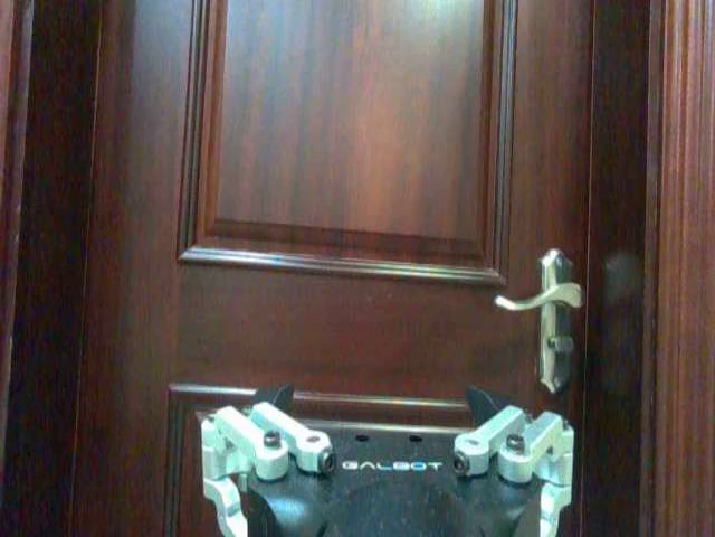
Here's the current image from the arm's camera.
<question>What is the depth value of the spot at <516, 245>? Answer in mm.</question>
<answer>Roughly 499 mm from the viewpoint.</answer>
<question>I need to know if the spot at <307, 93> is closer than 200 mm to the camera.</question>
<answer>No.</answer>
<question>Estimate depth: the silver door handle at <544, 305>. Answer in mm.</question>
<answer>Close to 484 mm.</answer>
